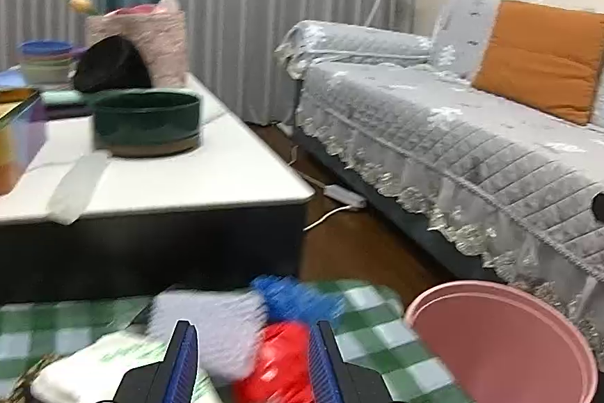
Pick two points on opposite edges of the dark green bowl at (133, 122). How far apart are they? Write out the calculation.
Actual size: about 13.0 cm
Edges: (93, 123), (200, 123)
Apparent size = 200 - 93 = 107 px
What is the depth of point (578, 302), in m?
0.574
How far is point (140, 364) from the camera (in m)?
0.263
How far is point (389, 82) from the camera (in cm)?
128.4
